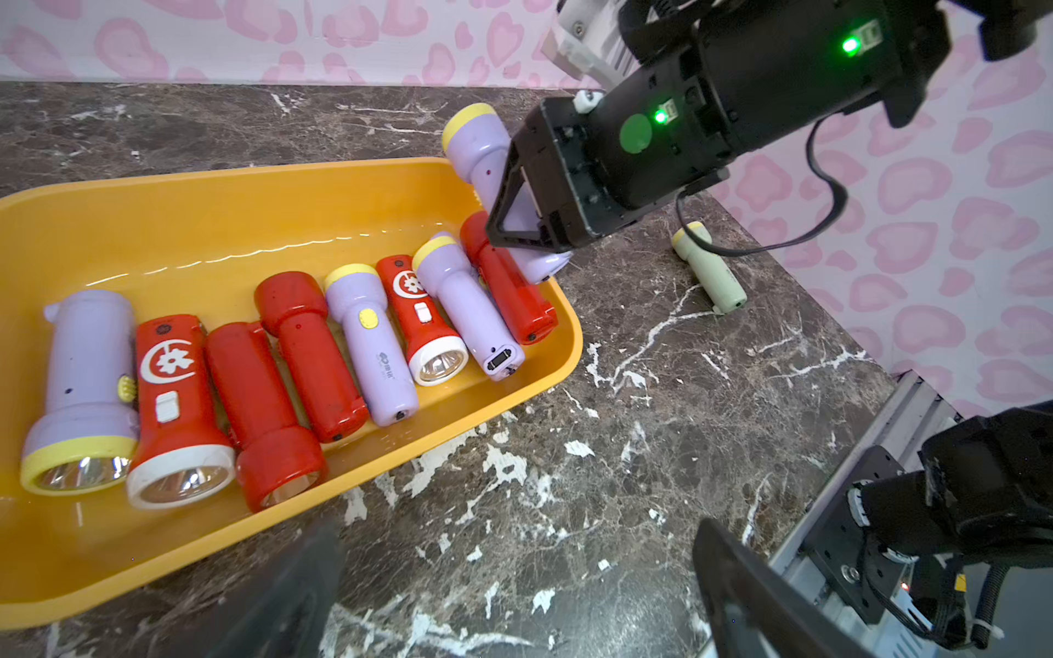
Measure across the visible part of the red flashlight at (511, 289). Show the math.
True size ≈ 12.3 cm
Edge pixels: (466, 220), (543, 337)
Size in pixels = √((543 − 466)² + (337 − 220)²) = 140 px
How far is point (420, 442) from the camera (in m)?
0.219
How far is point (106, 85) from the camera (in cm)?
38.8
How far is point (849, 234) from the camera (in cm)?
56.2
